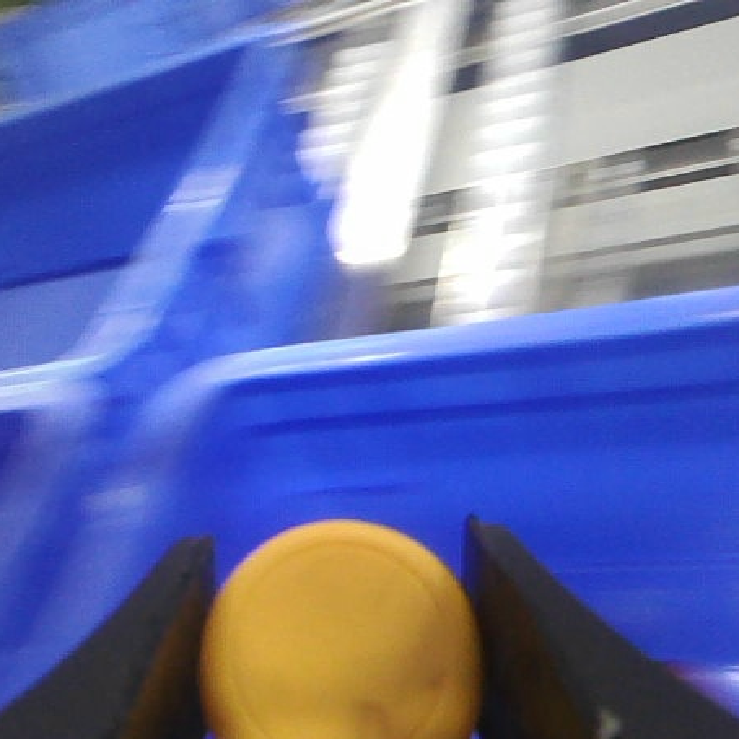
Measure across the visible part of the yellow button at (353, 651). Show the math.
Physical span ≈ 3.5 cm
Edge pixels: (202, 651), (479, 651)
Span in pixels = 479 − 202 = 277 px
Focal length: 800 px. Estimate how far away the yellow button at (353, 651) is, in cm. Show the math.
Distance from the camera = focal length × physical span / span in pixels = 800 × 3.5 / 277 = 10.1 cm
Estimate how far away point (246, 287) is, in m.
0.487
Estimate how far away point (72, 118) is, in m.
0.629
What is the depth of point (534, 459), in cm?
31.3
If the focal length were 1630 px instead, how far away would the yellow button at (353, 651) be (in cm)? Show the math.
Distance from the camera = focal length × physical span / span in pixels = 1630 × 3.5 / 277 = 20.6 cm
